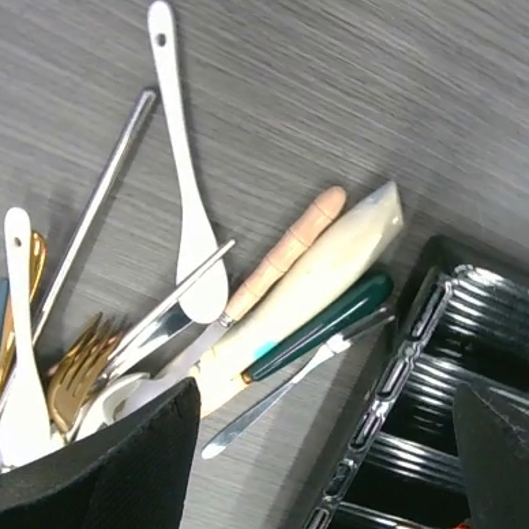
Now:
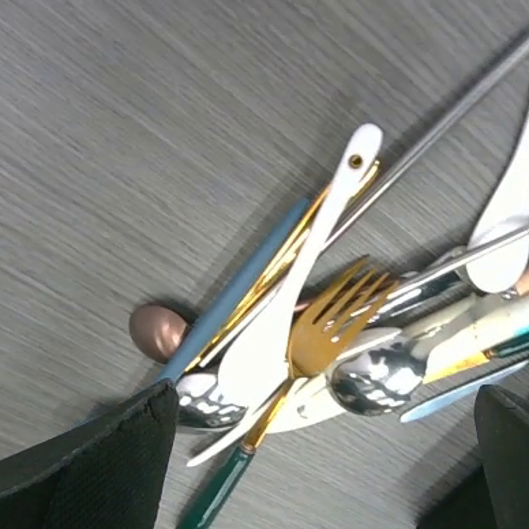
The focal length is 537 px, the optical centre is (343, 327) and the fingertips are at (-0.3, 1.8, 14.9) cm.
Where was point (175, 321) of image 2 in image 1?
out of view
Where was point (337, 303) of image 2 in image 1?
[80, 361]
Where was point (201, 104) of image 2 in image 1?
out of view
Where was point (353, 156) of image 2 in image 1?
[14, 238]
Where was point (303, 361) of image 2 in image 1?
[63, 419]
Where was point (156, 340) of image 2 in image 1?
out of view
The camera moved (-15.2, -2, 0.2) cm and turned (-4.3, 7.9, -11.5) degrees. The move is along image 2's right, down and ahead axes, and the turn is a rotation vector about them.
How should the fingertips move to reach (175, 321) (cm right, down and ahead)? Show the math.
In image 1: out of view, so can't triangulate
Estimated depth ~ 22.7 cm
Right of the camera = (x - centre x) * depth / focal length = (175 - 343) * 22.7 / 537 = -7.1 cm
Down from the camera = (y - centre y) * depth / focal length = (321 - 327) * 22.7 / 537 = -0.3 cm
From the fingertips = (right, down, depth) - fingertips = (-7.1, -0.3, 22.7) - (-0.3, 1.8, 14.9) = (-6.8, -2.1, 7.8) cm
Between the fingers? no
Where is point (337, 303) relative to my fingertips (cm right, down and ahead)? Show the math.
In image 1: (80, 361)
Lens distortion: small
Corrected for the turn = (80, 361) rotated by (4.3, -7.9, 11.5) degrees = (-17, 257)
Shift in x = -17 - 337 = -354 px
Pixels from centre = -17 - 343 = -360 px
Depth = (focal length * move right - pixels from centre * move ahead) / shift = (537 * (-15.2) - (-360) * 0.2) / (-354) = (-8162.4 - (-72)) / (-354) = -8090.4 / (-354) = 22.9 cm
Right of the camera = (x - centre x) * depth / focal length = (337 - 343) * 22.9 / 537 = -0.3 cm
Down from the camera = (y - centre y) * depth / focal length = (303 - 327) * 22.9 / 537 = -1.0 cm
From the fingertips = (right, down, depth) - fingertips = (-0.3, -1.0, 22.9) - (-0.3, 1.8, 14.9) = (0.0, -2.8, 8.0) cm
Between the fingers? no
